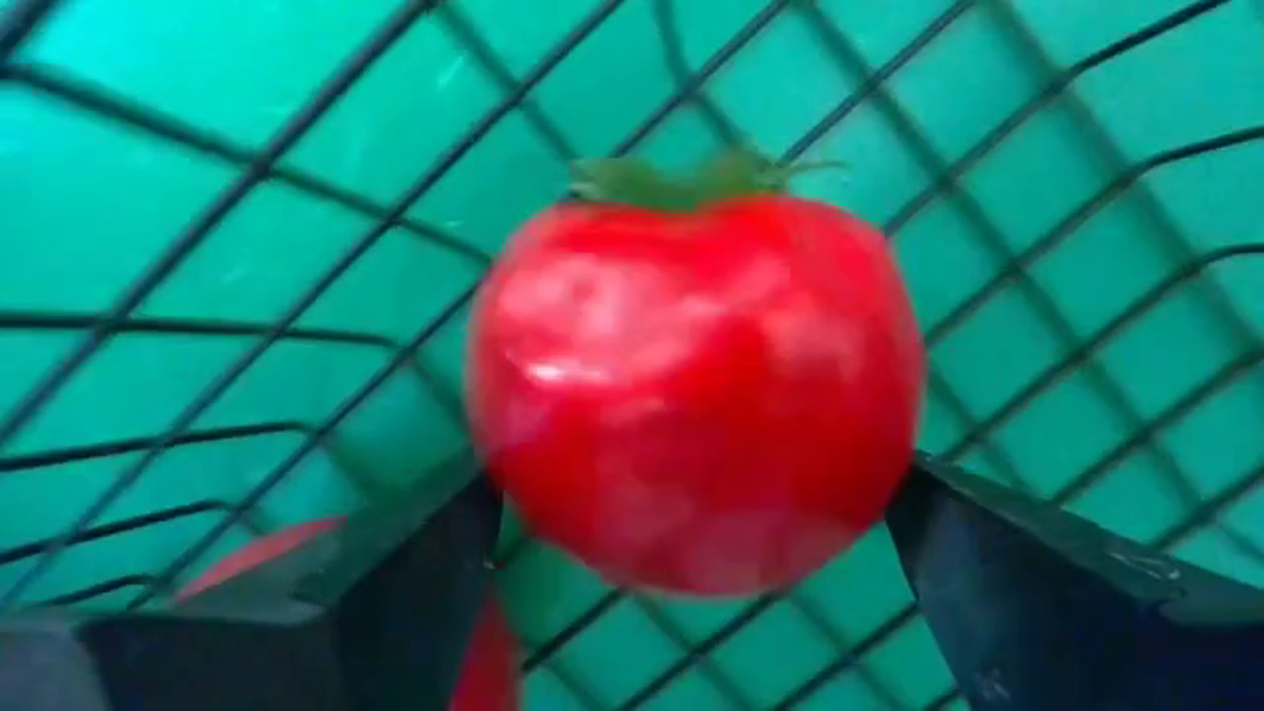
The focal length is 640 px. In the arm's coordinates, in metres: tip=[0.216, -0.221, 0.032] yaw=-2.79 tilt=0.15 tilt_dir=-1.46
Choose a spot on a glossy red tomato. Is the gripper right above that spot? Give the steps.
Glossy red tomato: at (690, 395)
Where the gripper would land: (696, 474)
Error right in the image ≈ -0.005 m
Error up in the image ≈ 0.022 m
Image right, in the arm's axes = (cos(yaw), sin(yaw)) = (cos(-2.79), sin(-2.79)) = (-0.939, -0.344)
Image up, in the arm's axes = (-sin(yaw), cos(yaw)) = (0.344, -0.939)
Move = error right × image right + error up × image up = -0.005 × (-0.939, -0.344) + 0.022 × (0.344, -0.939) = (0.012, -0.019) m
New position = tip + move = (0.216, -0.221) + (0.012, -0.019) = (0.228, -0.240) m
Length of the move = √(0.012² + (-0.019)²) = 0.022 m
Lined up (within 0.02 m)? 0.022 ≥ 0.02, so no
